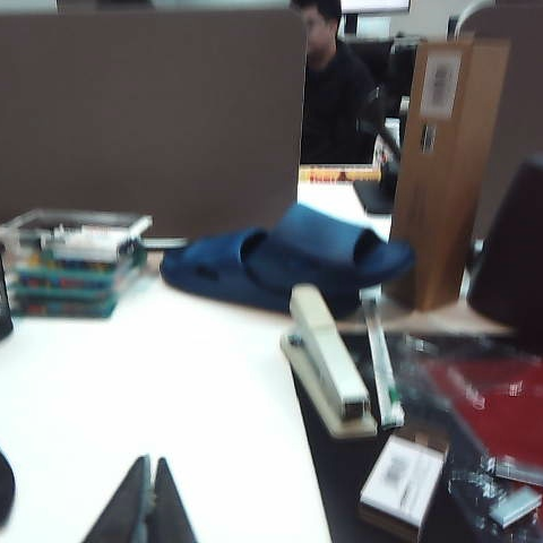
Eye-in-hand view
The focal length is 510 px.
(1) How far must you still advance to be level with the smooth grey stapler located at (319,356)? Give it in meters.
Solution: 0.282m
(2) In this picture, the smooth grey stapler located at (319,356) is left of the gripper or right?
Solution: right
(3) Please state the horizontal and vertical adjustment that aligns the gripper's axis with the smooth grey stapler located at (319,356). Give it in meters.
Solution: right 0.108m, down 0.216m
